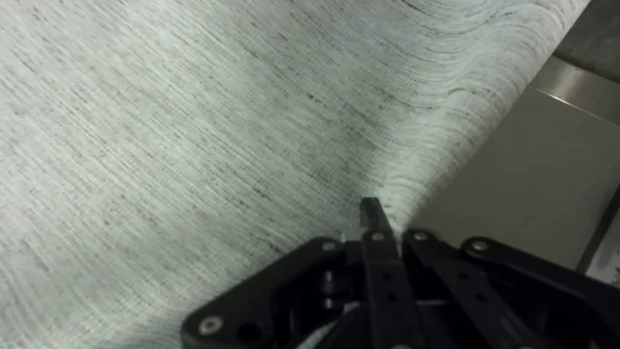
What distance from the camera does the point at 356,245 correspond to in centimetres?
13.0

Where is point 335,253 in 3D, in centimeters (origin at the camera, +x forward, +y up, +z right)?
(11.7, -2.6, 0.8)

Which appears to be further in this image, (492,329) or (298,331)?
(298,331)

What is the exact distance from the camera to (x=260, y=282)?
0.103m

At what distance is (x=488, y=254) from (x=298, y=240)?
0.090 meters

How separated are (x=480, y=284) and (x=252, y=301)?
0.061m

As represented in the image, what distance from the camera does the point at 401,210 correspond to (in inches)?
5.88

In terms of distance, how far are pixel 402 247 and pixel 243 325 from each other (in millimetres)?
64

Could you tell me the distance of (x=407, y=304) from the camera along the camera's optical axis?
8.6 centimetres

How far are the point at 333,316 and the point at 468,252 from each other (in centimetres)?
5.0

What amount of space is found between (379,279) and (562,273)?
0.055 metres

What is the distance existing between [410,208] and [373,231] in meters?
0.030

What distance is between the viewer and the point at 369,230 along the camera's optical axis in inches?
5.24

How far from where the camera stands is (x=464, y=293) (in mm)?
90

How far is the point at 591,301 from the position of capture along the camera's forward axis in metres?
0.094

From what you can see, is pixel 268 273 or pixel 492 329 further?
pixel 268 273

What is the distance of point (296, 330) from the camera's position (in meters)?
0.109

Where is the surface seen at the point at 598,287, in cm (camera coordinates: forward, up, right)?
(9.9, -3.1, 8.0)

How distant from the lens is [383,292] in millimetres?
91

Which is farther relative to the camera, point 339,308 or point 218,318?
point 339,308

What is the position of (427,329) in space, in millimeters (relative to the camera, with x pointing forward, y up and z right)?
(86, -37, 28)
